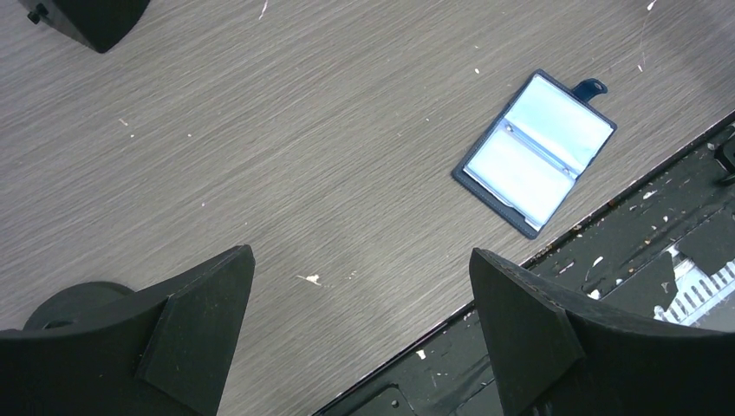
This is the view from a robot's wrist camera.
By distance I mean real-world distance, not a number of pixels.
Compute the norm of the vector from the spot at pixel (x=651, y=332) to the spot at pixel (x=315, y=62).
approximately 38.7 centimetres
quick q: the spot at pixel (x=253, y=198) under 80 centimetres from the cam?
yep
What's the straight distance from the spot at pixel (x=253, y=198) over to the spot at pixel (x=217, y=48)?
approximately 16.7 centimetres
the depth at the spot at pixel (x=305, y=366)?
approximately 33.2 centimetres
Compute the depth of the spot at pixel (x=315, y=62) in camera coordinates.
approximately 39.2 centimetres
